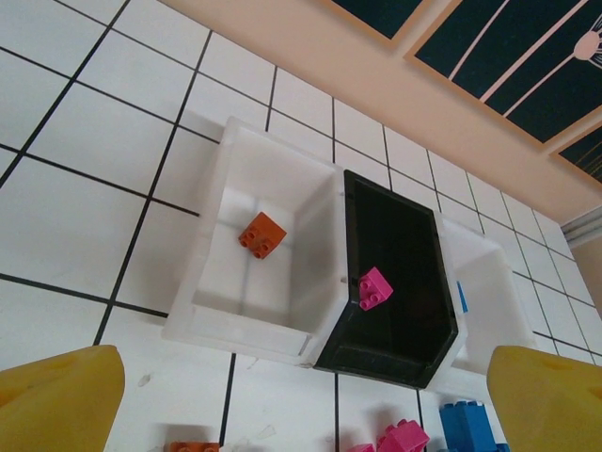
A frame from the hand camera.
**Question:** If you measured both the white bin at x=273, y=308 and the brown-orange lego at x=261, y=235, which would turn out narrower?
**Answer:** the brown-orange lego

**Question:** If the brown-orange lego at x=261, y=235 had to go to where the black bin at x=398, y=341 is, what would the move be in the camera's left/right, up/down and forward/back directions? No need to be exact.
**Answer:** 13 centimetres right, 11 centimetres down, 4 centimetres forward

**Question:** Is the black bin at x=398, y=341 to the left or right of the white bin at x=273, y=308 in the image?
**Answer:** right

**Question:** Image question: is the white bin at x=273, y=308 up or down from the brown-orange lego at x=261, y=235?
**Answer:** down

